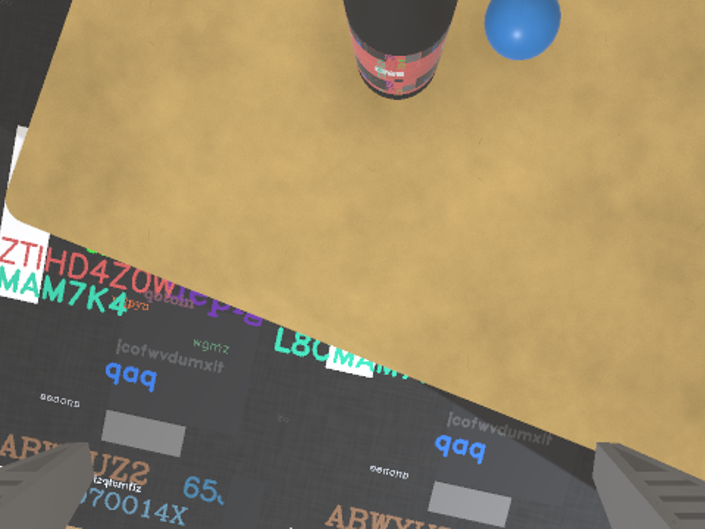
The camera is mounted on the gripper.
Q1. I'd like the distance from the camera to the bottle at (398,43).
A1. 234mm

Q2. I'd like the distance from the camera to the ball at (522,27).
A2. 298mm

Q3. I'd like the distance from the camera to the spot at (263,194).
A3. 356mm

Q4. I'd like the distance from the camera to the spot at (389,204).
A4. 351mm

